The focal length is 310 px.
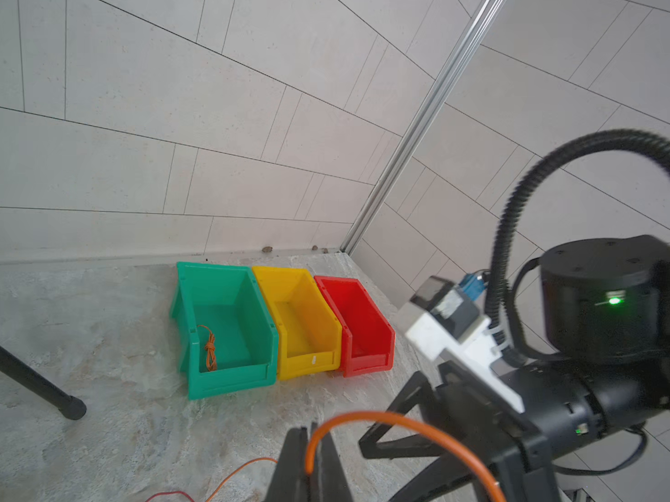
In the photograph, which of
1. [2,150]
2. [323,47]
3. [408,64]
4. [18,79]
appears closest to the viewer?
[18,79]

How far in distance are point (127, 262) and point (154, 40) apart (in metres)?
0.304

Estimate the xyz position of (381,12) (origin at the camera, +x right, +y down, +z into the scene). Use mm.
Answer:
(76, -378, 544)

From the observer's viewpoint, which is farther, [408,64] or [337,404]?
[408,64]

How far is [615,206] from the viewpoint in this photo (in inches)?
22.98

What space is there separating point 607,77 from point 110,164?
0.824 m

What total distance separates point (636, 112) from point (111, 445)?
0.883 meters

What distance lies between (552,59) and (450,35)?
196 mm

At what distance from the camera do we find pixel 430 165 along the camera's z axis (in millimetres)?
786

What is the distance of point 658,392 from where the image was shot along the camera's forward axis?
0.689ft

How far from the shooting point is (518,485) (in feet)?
0.600

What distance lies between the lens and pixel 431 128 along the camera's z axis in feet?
2.560

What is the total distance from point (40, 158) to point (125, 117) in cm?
11.2

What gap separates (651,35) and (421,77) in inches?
13.98

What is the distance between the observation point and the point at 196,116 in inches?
17.84

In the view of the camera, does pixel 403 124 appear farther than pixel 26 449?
Yes

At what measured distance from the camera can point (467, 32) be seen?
69.4 cm

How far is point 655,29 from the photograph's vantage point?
548mm

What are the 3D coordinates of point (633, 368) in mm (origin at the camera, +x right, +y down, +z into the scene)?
(197, 73, 214)

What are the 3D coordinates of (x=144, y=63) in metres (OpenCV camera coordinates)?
(-0.240, -0.220, 0.377)

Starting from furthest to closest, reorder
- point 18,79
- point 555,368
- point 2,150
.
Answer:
point 2,150, point 18,79, point 555,368

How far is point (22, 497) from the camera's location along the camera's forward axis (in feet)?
0.766

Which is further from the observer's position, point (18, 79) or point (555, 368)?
point (18, 79)
